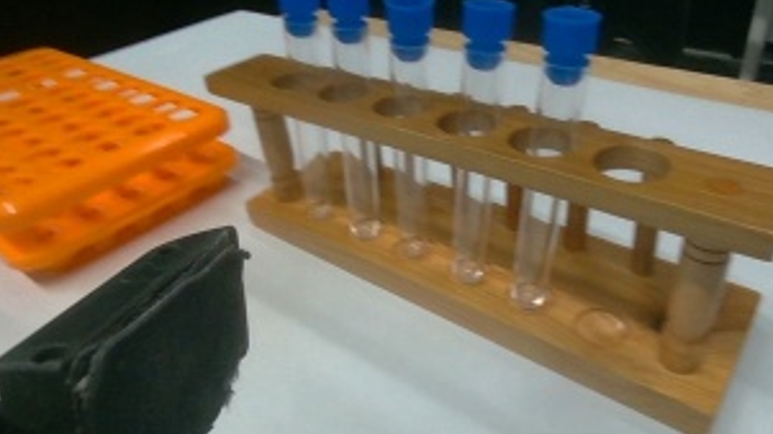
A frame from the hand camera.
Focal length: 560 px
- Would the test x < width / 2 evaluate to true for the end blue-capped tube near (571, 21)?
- No
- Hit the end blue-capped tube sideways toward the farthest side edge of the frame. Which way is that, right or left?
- Left
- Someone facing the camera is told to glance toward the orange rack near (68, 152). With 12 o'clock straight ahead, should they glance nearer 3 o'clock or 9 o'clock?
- 3 o'clock
